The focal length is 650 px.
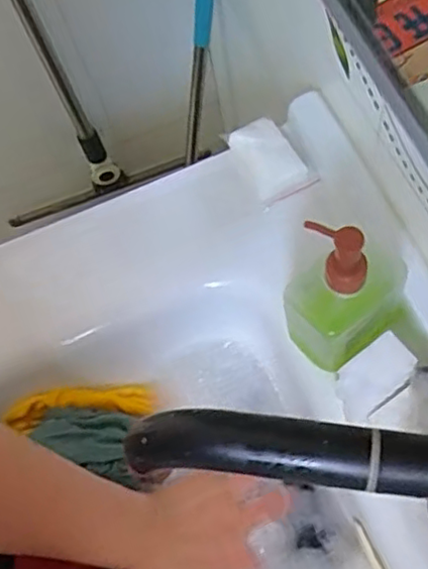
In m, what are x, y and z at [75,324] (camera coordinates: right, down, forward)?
(-0.114, 0.034, 0.554)

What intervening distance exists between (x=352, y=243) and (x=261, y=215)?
17.7 cm

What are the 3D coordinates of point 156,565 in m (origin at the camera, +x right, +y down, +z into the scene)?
(-0.041, 0.208, 0.483)

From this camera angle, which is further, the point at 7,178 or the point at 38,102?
the point at 7,178

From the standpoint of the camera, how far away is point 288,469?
0.235 meters

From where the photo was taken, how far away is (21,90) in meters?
0.922

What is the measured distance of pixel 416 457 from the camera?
9.05 inches

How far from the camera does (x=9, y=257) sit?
56.5 centimetres

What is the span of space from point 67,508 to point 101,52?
78.5cm

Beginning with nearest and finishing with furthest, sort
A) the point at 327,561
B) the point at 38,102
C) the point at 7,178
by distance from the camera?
the point at 327,561 < the point at 38,102 < the point at 7,178

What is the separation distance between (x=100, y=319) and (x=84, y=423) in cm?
8.6

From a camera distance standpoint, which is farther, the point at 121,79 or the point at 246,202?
the point at 121,79

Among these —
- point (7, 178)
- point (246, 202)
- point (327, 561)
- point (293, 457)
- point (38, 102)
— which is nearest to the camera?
point (293, 457)

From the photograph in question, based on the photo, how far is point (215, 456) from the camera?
24.2cm

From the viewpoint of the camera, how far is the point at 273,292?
0.547m

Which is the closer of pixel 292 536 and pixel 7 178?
pixel 292 536

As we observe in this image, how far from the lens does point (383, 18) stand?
1.683 meters

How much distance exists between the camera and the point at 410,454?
23.0 centimetres

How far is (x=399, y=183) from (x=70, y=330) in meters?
0.293

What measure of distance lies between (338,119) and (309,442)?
37.4 cm

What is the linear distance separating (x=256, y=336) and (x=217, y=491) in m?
0.131

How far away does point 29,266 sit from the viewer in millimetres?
562

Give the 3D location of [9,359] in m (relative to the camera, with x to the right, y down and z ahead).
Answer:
(-0.166, 0.062, 0.551)
